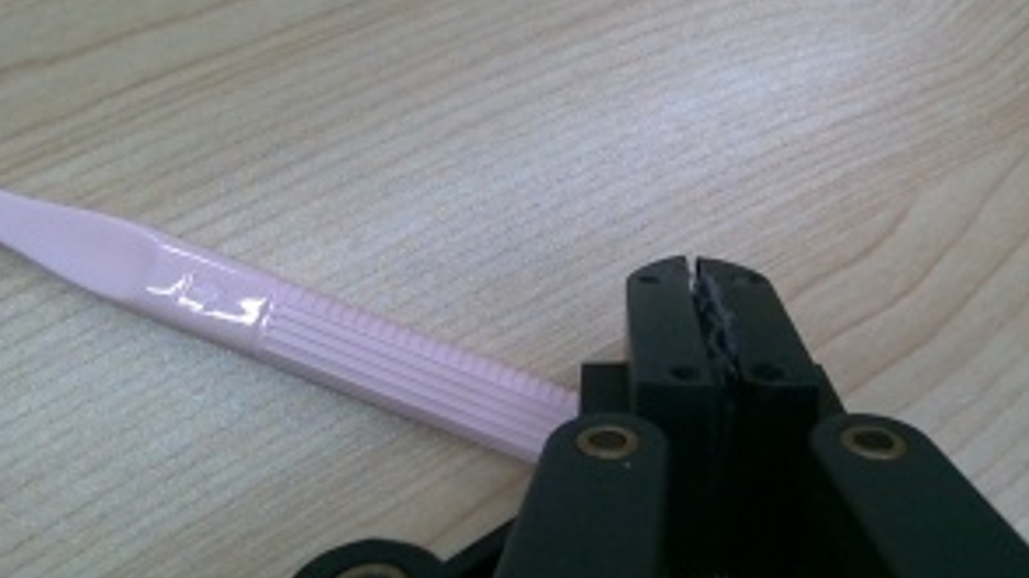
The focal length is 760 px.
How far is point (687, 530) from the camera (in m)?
0.081
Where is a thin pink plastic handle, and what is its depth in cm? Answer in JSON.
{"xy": [313, 341], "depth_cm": 11.6}
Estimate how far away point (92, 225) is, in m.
0.113
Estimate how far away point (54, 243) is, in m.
0.112
